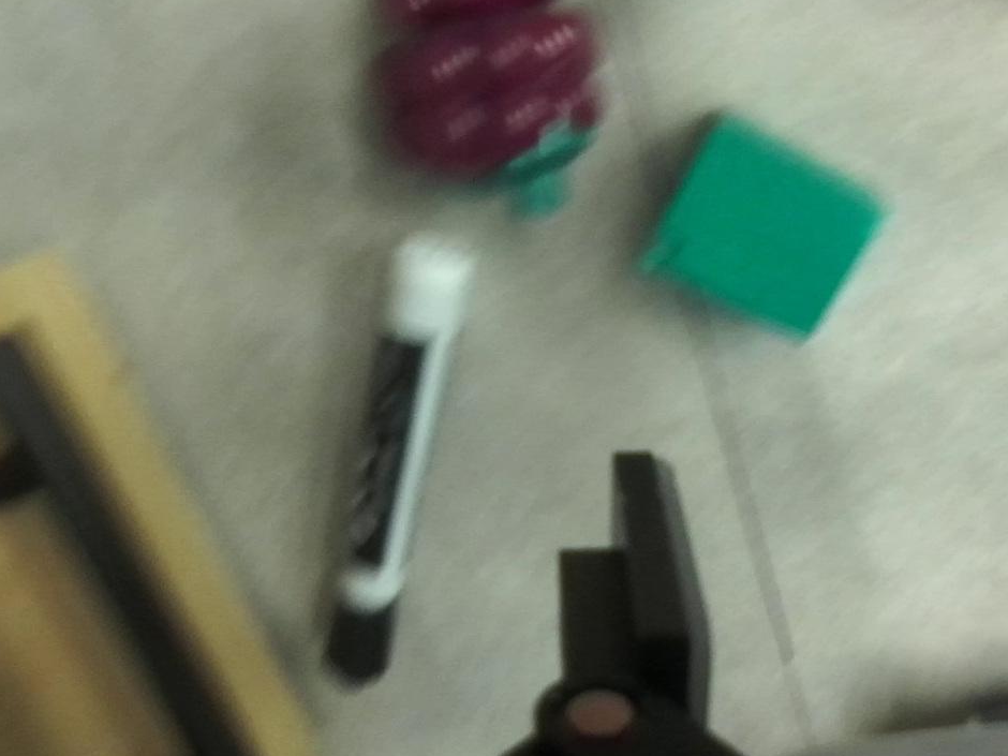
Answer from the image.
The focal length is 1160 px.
### Checking: how far is the drawer handle @ <141, 618> from my camera right now?
23.2 centimeters.

### How far does the green block @ <768, 224> lie from the point of view of this shot?
23.6 centimeters.

### How broad is the green block @ <768, 224>?
4.0 centimeters.

### How far off is the purple segmented toy @ <488, 31> from whoever took this picture?
22.1 centimeters.

### Find the depth of the black-and-white marker @ <398, 462>.
28.4 centimeters.

